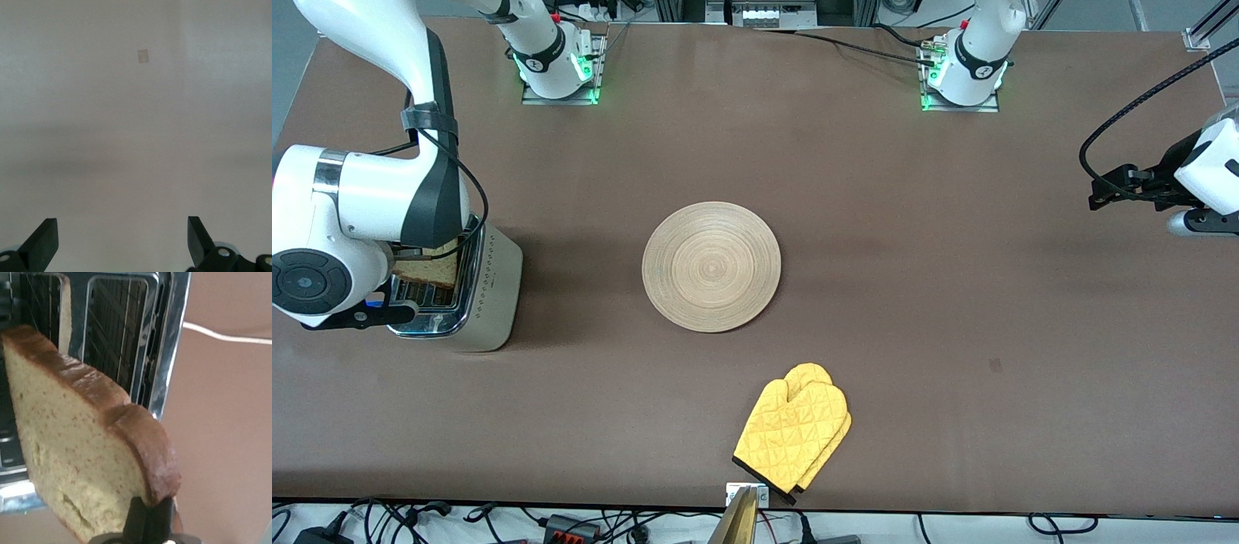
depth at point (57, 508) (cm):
23.6
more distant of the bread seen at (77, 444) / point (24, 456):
point (24, 456)
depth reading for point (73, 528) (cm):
22.0
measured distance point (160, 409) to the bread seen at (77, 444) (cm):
12.0
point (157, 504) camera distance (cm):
15.2
